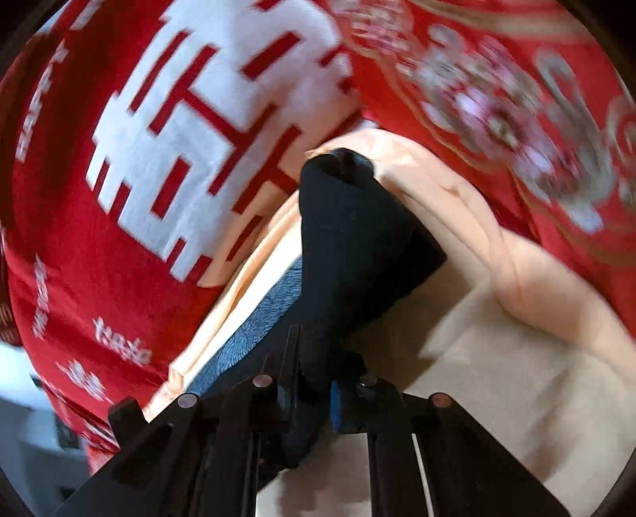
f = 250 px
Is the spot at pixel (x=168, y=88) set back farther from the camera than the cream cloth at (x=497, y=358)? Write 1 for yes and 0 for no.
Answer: 1
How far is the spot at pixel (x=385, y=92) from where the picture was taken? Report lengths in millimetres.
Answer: 153 millimetres.
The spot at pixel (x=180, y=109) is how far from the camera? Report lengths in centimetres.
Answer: 18.3 centimetres.
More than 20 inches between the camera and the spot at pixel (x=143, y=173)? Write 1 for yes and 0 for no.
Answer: 0
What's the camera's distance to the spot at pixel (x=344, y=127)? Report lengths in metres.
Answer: 0.259 metres.
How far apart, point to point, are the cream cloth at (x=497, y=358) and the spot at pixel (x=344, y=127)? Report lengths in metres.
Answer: 0.273 metres.
